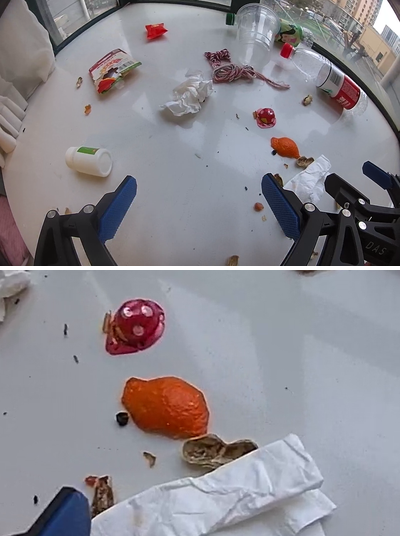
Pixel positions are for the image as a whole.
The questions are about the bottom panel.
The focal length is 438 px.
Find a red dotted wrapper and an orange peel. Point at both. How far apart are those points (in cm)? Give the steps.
Red dotted wrapper: pixel (136, 324), depth ≈ 20.5 cm
Orange peel: pixel (165, 406), depth ≈ 18.7 cm
Difference across the image ≈ 4.2 cm
Depth difference = 20.5 - 18.7 = 1.8 cm
Distance = sqrt(difference across the image^2 + depth difference^2) = sqrt(4.2^2 + 1.8^2) = 4.6 cm
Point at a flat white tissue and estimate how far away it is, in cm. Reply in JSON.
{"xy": [212, 535], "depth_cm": 16.4}
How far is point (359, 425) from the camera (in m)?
0.182
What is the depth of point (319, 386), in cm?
19.2
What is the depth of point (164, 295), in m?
0.223
